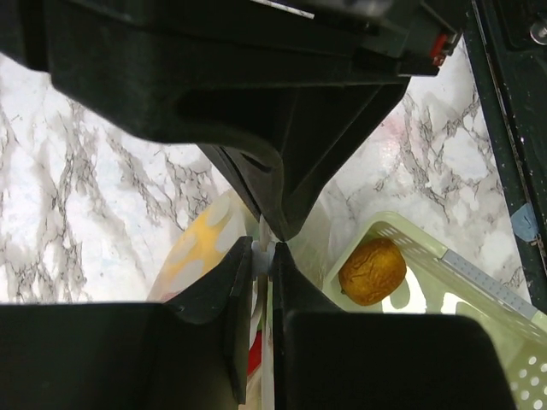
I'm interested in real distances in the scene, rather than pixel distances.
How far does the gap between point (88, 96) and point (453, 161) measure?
37.9 centimetres

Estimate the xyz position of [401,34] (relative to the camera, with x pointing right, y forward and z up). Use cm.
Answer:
(2.5, 6.5, 3.4)

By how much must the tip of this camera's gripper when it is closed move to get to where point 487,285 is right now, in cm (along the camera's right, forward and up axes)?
(17.2, 11.1, -4.1)

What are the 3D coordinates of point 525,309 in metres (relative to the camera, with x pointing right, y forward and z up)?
(0.192, 0.255, -0.077)

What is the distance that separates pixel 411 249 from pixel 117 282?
32.1cm

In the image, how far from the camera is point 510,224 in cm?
34.0

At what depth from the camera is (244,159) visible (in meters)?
0.086

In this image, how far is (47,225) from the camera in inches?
15.80

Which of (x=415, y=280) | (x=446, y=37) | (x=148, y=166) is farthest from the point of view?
(x=148, y=166)

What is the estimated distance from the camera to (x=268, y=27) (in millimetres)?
43

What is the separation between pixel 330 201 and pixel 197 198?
150 millimetres

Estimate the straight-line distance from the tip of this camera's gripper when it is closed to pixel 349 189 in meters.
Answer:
0.235

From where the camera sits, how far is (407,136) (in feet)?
1.188

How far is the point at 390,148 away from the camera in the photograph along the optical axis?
0.363 meters

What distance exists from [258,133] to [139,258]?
36.2cm

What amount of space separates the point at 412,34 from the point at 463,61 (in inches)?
14.32

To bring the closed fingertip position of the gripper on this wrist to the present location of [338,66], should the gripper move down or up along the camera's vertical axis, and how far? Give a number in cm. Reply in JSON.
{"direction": "up", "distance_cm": 4.5}

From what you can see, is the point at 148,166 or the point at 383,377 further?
the point at 148,166

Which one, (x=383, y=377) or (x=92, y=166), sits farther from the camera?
(x=92, y=166)

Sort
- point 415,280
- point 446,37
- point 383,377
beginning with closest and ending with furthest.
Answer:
point 383,377
point 446,37
point 415,280

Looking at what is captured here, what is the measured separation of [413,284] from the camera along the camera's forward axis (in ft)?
1.118

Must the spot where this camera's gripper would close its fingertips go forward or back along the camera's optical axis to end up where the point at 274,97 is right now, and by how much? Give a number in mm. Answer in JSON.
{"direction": "back", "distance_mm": 84}

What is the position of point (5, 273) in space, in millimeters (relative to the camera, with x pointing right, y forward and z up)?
(-328, 402, -79)

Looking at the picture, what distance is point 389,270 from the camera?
306 millimetres

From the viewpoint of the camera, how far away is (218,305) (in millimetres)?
78

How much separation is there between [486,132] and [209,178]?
11.99 inches

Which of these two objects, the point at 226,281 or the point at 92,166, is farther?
the point at 92,166
